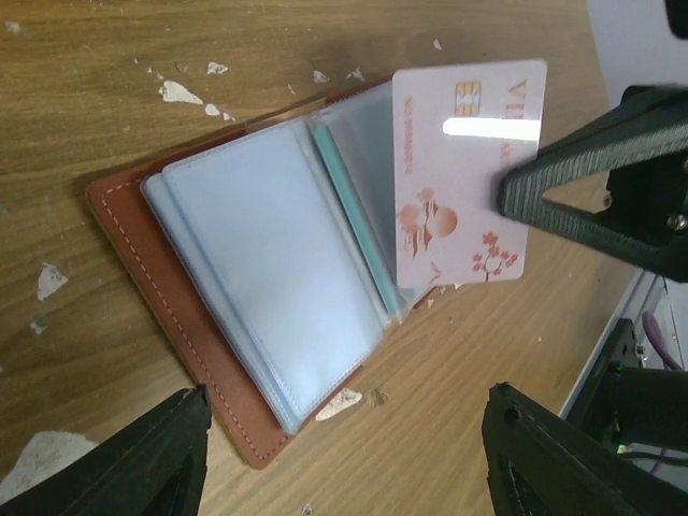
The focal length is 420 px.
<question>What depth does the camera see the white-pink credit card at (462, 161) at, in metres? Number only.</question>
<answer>0.155</answer>
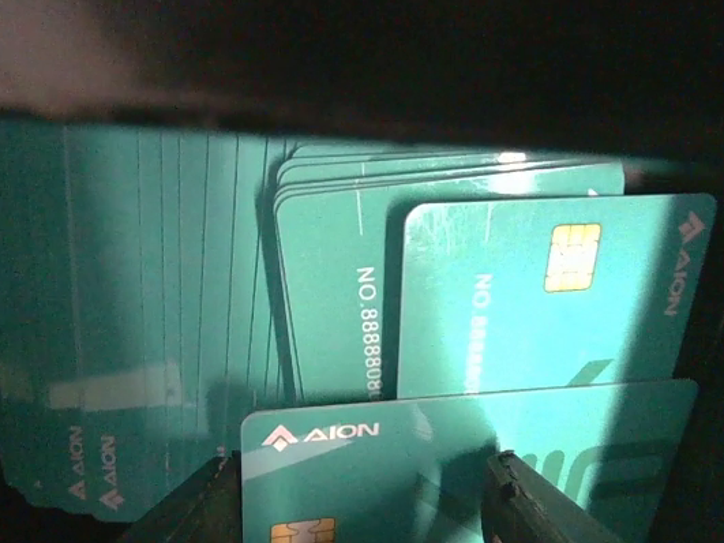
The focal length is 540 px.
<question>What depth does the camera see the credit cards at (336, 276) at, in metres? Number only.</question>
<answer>0.078</answer>
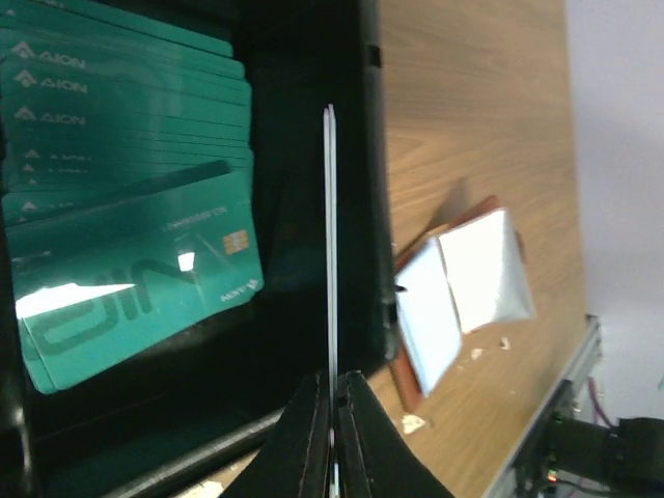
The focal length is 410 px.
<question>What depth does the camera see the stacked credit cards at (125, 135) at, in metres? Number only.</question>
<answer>0.139</answer>
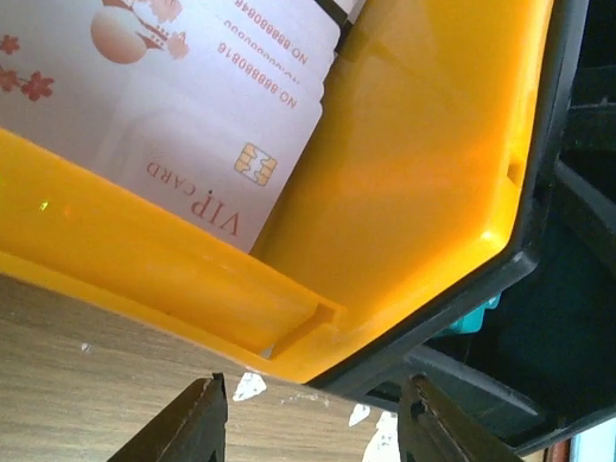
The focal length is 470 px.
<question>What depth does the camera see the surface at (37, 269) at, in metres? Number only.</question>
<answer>0.085</answer>
